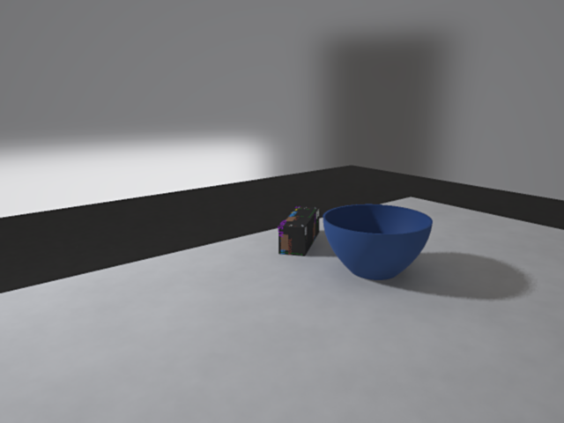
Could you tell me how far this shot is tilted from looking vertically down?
75 degrees.
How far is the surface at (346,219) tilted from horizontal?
75 degrees.
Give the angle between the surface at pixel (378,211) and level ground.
82 degrees.
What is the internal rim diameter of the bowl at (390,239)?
15.0 centimeters.
